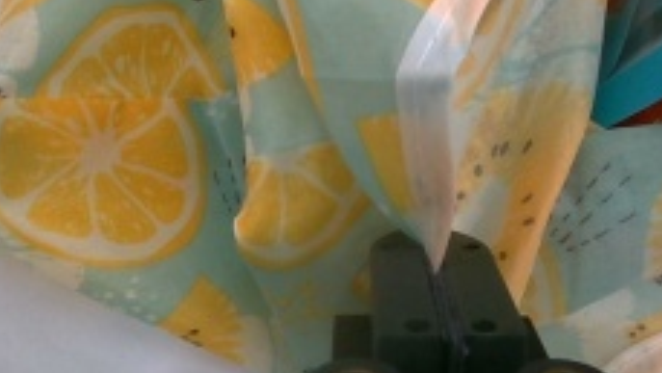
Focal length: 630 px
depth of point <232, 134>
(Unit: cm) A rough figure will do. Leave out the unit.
13
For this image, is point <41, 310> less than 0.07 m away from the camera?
No.
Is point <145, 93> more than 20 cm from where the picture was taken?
No.
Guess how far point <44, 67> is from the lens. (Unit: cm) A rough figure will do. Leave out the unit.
12
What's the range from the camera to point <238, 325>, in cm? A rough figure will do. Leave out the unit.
13
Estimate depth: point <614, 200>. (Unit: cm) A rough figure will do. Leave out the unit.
13
